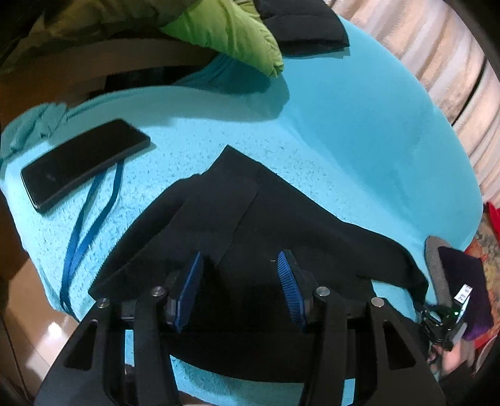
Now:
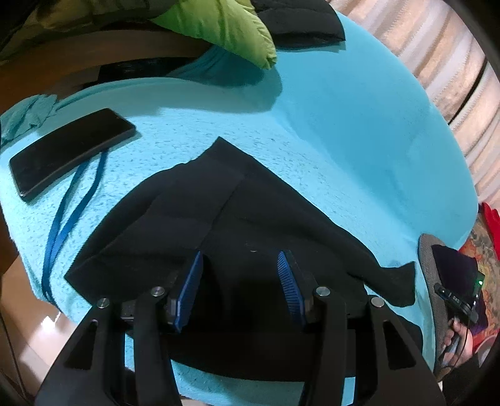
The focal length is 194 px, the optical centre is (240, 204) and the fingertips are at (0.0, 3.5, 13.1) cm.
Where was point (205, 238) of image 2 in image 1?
[228, 248]
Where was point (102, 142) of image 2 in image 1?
[117, 154]
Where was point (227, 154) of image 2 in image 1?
[240, 163]
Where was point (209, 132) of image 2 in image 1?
[222, 142]
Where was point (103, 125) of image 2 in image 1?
[116, 136]
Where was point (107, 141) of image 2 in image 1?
[121, 152]
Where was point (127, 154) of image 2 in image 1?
[143, 165]
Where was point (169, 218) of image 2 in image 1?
[190, 229]
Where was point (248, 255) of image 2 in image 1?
[263, 263]
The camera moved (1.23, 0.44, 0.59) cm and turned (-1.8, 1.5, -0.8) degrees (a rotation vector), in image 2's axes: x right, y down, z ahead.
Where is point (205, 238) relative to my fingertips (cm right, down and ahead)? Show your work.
Match in image 1: (228, 248)
Lens distortion: small
With the camera's turn undone = (228, 248) rotated by (1.8, -1.5, 0.8) degrees = (222, 242)
Parallax in x = 222 - 205 = 17 px
Pixels from centre = 222 - 240 = -18 px
Depth = (focal length × move right - pixels from centre × move ahead) / parallax = (194 × 1.23 - (-18) × 0.59) / 17 = (238.62 - (-10.62)) / 17 = 249.24 / 17 = 14.7 cm
Right of the camera = (x - centre x) × depth / focal length = (205 - 240) × 14.7 / 194 = -2.7 cm
Down from the camera = (y - centre y) × depth / focal length = (238 - 204) × 14.7 / 194 = 2.6 cm
Offset = (right, down, depth) - fingertips = (-2.7, 2.6, 14.7) - (0.0, 3.5, 13.1) = (-2.7, -0.9, 1.6) cm
Between the fingers? no
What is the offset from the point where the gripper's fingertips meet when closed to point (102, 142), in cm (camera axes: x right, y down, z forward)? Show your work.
Match in image 1: (117, 154)
Lens distortion: too large to triangulate
Estimated depth ≈ 15.5 cm
Right of the camera ≈ -14.1 cm
Down from the camera ≈ -6.4 cm
Offset = (right, down, depth) - fingertips = (-14.1, -6.4, 15.5) - (0.0, 3.5, 13.1) = (-14.1, -9.9, 2.4) cm
Between the fingers? no
